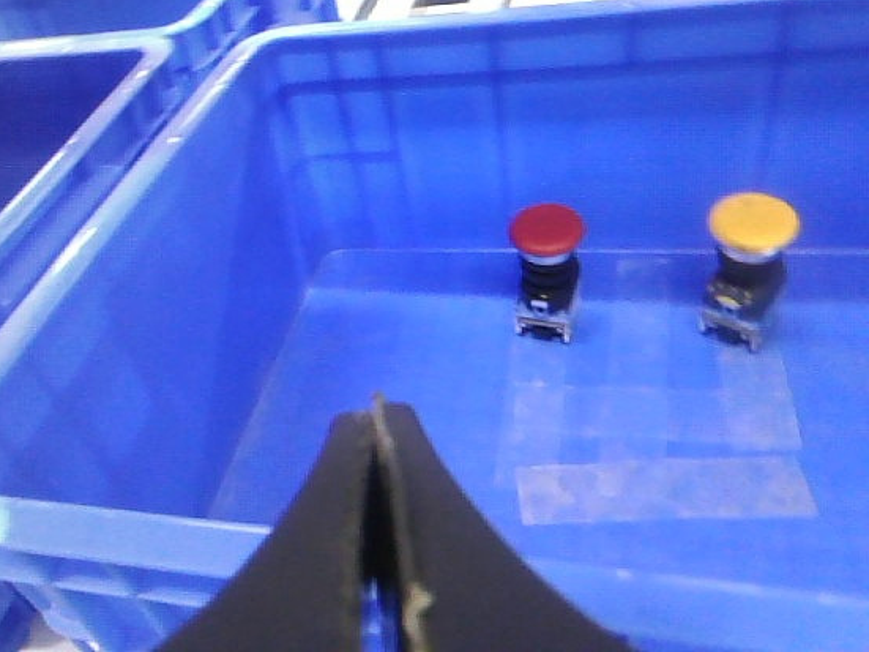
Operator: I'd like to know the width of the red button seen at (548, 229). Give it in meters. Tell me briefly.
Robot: I'd estimate 0.037 metres.
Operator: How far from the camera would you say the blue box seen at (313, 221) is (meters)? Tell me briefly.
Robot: I'd say 0.515 metres.
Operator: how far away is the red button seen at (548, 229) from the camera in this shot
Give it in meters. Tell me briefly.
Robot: Roughly 0.402 metres.
